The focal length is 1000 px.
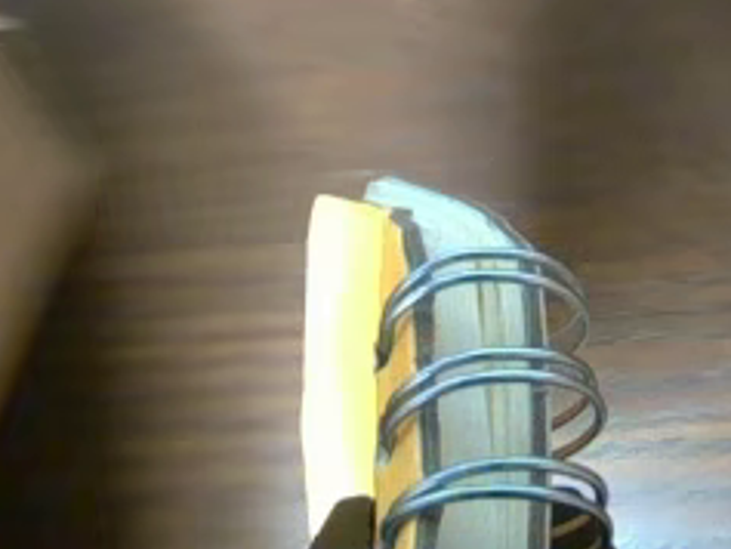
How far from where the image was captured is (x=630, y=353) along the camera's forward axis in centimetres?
18.7

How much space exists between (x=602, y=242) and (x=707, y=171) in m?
0.024

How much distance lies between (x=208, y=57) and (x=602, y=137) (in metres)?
0.085

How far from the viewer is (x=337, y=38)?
0.668ft

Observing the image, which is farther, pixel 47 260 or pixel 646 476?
pixel 47 260

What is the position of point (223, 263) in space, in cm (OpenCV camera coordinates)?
(-2.9, -0.3, 21.6)

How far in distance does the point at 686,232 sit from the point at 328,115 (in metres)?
0.075

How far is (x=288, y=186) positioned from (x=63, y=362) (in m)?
0.066

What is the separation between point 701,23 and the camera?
178mm

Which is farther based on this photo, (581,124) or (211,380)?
(211,380)

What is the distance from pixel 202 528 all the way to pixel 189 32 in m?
0.105

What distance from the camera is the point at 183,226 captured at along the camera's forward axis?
0.219 meters

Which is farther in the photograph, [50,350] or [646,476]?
[50,350]

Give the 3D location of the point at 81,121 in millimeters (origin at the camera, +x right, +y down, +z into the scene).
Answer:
(-61, -34, 226)

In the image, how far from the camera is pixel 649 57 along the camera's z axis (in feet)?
0.598

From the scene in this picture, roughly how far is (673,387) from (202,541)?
0.105 meters

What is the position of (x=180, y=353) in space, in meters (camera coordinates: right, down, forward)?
(-0.038, 0.016, 0.221)

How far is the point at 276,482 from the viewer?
0.705 feet

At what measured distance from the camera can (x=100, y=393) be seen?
22.8cm

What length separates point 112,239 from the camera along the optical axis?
22.5 cm

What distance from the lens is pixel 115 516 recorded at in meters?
0.229
